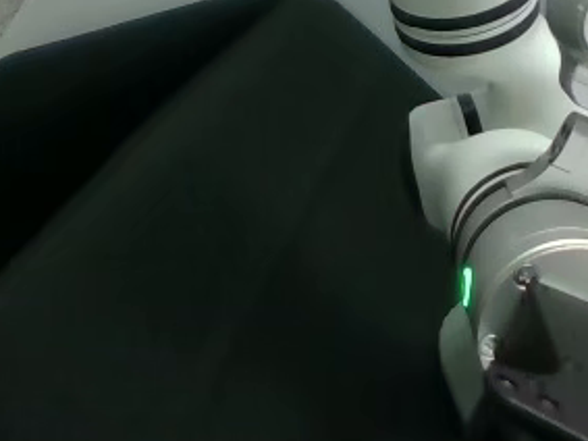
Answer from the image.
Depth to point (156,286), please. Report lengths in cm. 61.4 cm
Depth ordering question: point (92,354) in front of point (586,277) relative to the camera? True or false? false
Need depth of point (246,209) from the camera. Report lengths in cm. 67.8 cm
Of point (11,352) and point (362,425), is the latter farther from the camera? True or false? true
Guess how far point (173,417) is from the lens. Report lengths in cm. 57.8 cm
